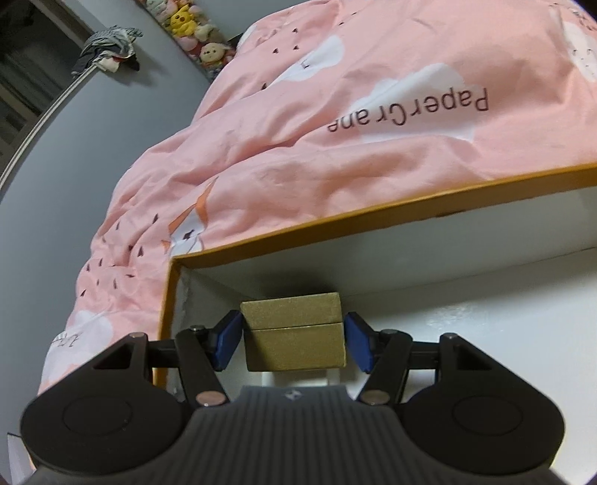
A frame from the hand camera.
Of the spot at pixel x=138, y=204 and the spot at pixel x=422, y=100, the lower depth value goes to the spot at pixel x=422, y=100.
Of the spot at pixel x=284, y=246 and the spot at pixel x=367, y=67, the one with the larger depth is the spot at pixel x=367, y=67.
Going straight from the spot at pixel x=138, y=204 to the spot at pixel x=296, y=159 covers 0.245 meters.
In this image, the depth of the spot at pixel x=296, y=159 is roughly 0.251 meters.
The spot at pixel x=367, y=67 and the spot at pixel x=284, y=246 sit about 0.254 meters from each other.
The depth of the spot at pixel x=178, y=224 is 0.309 meters.
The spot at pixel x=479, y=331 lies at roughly 0.156 meters from the camera.
